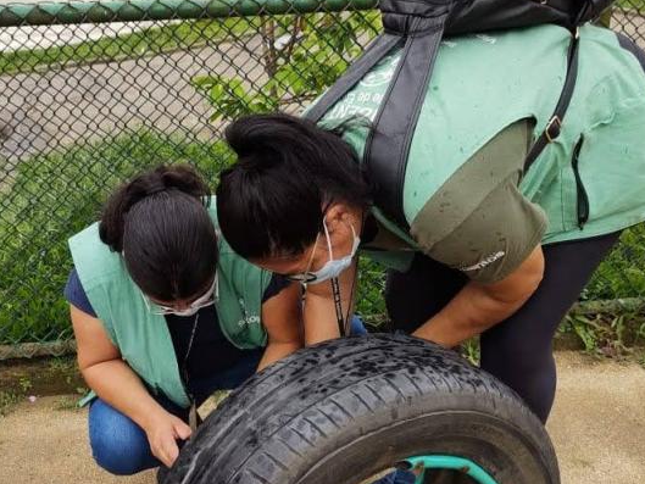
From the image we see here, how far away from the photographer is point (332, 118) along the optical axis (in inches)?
63.4

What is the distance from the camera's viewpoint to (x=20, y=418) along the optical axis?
285 cm

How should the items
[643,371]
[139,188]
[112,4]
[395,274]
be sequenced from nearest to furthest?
1. [139,188]
2. [395,274]
3. [112,4]
4. [643,371]

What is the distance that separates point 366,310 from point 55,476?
1297 millimetres

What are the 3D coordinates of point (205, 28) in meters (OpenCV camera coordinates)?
(-0.40, -0.72, 2.94)

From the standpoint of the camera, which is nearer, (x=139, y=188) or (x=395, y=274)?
(x=139, y=188)

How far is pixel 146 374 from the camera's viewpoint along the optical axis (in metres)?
1.98

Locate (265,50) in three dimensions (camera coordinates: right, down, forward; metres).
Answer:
(-0.22, -0.73, 3.32)

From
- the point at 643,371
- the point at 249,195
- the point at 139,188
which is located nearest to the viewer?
the point at 249,195

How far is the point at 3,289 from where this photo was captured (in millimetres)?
3266

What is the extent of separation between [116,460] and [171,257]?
67 centimetres

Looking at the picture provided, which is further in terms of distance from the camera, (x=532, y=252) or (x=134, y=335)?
(x=134, y=335)

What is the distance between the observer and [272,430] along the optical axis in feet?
4.52

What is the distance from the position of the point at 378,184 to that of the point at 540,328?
0.64 m

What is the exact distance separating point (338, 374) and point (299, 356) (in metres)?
0.11

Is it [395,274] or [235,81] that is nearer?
[395,274]

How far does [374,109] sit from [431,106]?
107 mm

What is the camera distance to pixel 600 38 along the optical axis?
1.73 m

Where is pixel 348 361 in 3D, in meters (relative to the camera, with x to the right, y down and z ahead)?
(0.04, 0.21, 1.50)

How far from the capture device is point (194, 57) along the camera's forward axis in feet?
10.2

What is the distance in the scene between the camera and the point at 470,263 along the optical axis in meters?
1.52

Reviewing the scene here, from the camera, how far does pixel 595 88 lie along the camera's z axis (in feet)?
5.45

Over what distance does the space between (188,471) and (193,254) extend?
1.35ft
